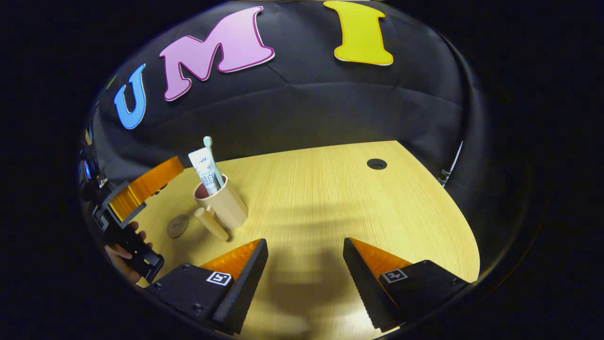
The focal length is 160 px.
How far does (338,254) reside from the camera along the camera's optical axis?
0.622ft

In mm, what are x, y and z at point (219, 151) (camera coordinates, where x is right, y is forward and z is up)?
(-303, 492, 96)

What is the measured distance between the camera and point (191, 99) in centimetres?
30.4

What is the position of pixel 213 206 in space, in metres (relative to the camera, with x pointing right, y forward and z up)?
(-0.150, 0.218, -0.060)

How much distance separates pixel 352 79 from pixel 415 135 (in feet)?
1.043

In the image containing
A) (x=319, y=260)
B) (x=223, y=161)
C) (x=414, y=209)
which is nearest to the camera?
(x=319, y=260)

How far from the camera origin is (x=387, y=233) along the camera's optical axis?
0.656ft

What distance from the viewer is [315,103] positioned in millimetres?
364

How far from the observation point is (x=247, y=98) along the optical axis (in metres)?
0.341

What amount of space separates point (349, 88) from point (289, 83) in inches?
6.08

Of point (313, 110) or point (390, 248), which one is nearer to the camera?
point (390, 248)

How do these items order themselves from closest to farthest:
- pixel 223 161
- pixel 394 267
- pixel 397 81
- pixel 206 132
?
pixel 394 267 → pixel 397 81 → pixel 206 132 → pixel 223 161

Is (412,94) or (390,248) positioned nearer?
(390,248)

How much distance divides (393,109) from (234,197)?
489mm

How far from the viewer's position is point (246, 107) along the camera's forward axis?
363 millimetres

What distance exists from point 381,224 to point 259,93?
16.93 inches

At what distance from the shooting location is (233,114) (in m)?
0.374

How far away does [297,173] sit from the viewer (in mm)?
386

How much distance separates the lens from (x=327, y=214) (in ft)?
0.852

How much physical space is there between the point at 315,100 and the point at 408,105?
291 millimetres

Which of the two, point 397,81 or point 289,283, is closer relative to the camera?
point 289,283

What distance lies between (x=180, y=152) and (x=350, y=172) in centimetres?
64.3

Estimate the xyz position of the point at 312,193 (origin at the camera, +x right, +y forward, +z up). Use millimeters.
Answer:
(21, 314, -45)
